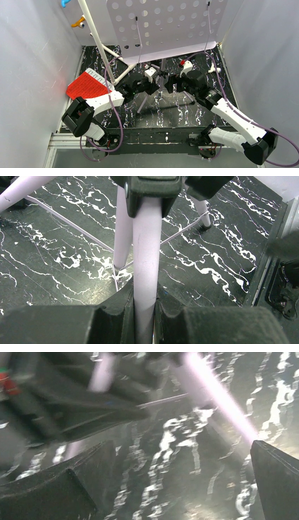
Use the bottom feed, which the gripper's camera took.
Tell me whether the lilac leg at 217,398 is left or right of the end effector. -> I'm going with right.
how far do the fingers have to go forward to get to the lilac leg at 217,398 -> 2.9 centimetres or so.
